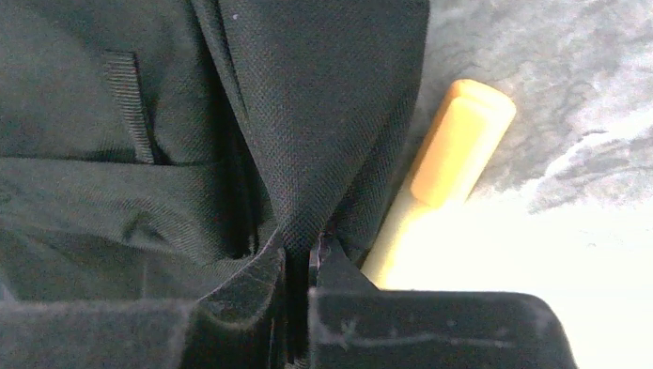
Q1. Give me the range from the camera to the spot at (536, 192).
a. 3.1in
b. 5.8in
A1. b.

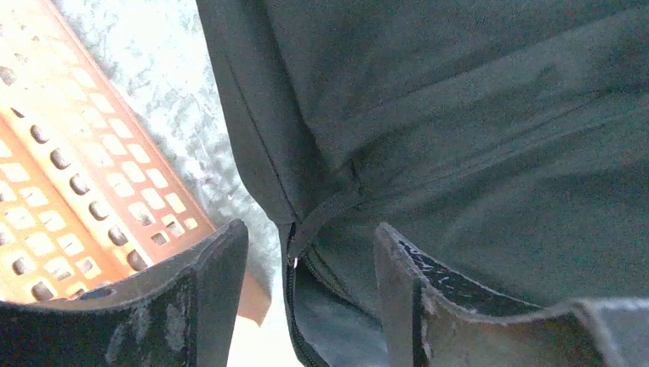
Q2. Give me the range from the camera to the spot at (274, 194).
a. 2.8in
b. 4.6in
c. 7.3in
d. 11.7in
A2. c.

